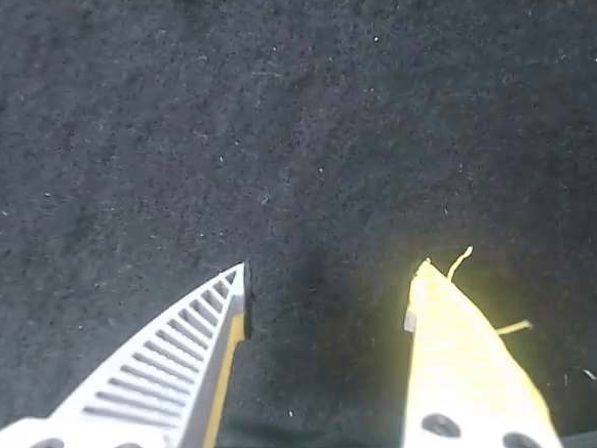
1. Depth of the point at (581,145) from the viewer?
The image puts the point at (581,145) at a depth of 152 millimeters.
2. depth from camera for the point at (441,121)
The distance from the camera to the point at (441,121) is 154 millimeters.
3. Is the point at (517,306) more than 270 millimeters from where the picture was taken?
Nope
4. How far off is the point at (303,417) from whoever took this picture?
The point at (303,417) lies at roughly 144 millimeters from the camera.
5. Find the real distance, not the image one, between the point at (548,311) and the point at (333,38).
The point at (548,311) and the point at (333,38) are 112 millimeters apart.
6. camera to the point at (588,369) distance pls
The point at (588,369) has a depth from the camera of 144 millimeters.
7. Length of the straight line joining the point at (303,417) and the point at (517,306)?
The point at (303,417) and the point at (517,306) sit about 74 millimeters from each other.
